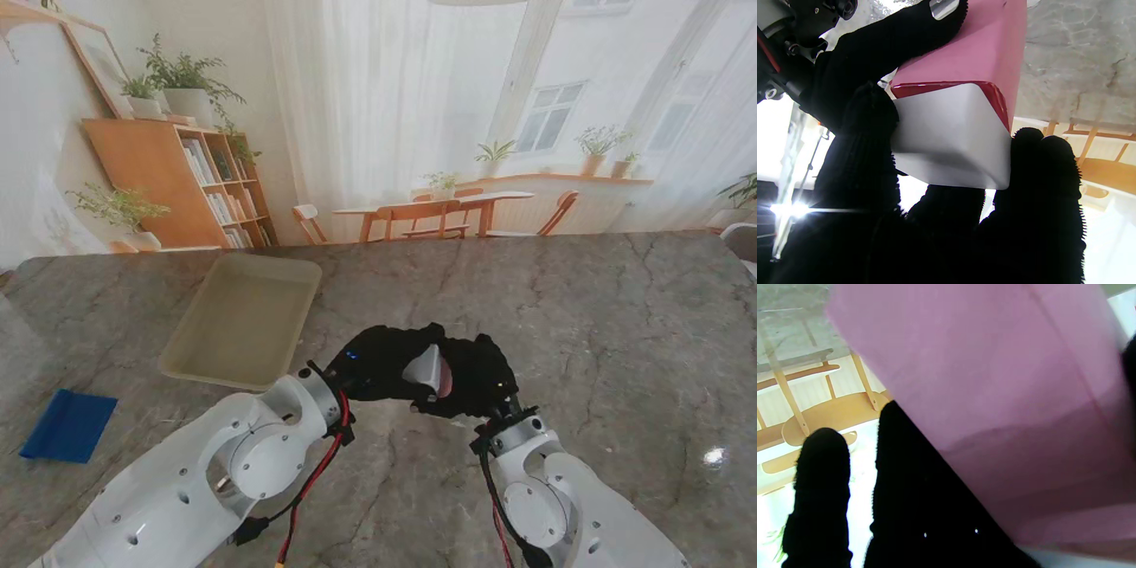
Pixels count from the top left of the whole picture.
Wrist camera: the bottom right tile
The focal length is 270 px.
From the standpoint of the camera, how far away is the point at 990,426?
73 mm

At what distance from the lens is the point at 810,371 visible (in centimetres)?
46.7

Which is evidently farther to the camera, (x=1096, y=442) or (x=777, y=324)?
(x=777, y=324)

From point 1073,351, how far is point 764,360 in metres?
0.417

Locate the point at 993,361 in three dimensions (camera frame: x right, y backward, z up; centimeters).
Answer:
(1.1, -6.3, 1.5)

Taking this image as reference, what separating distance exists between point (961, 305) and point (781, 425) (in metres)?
0.466

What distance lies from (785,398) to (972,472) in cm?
46.1

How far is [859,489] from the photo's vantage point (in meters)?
0.445

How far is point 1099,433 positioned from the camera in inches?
2.42

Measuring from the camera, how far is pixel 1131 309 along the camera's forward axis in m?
0.777

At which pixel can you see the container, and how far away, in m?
(1005, 401), 0.067 m

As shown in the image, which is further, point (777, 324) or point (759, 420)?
point (759, 420)

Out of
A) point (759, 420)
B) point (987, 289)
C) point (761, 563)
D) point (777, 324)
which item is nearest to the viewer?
point (987, 289)

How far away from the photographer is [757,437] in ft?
1.397

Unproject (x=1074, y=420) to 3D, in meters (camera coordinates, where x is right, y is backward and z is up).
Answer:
(0.031, -0.062, 0.001)

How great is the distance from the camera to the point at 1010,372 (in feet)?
0.205

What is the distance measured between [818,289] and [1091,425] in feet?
0.765

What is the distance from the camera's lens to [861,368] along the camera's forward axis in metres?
0.493
